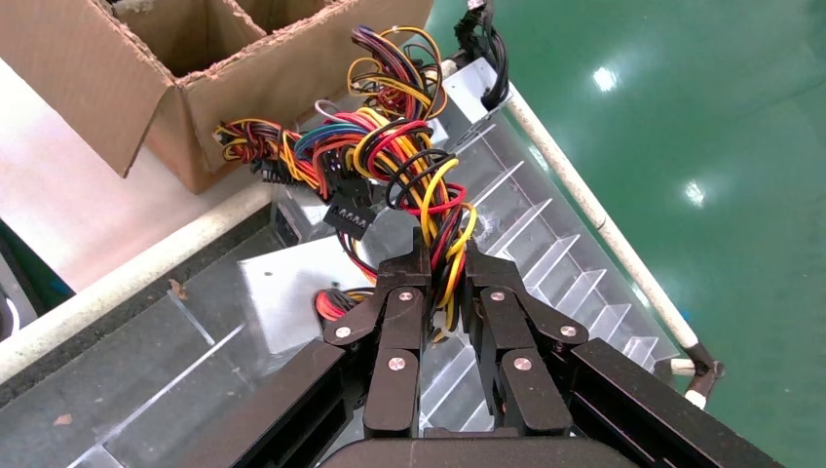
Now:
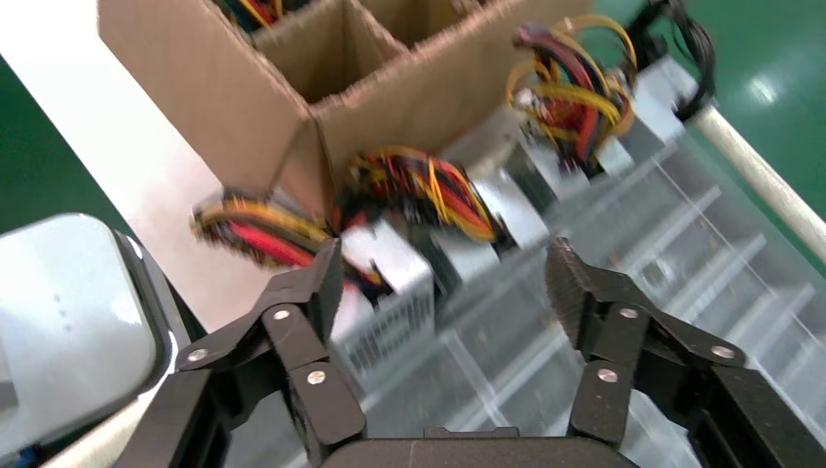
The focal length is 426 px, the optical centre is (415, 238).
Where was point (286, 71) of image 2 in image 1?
[148, 38]
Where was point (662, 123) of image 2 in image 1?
[473, 109]
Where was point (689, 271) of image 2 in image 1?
[502, 224]
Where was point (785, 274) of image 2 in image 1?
[565, 225]
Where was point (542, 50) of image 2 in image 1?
[373, 50]
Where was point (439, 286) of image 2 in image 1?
[296, 231]
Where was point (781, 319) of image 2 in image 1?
[561, 257]
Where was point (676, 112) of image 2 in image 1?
[483, 102]
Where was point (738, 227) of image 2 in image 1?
[539, 191]
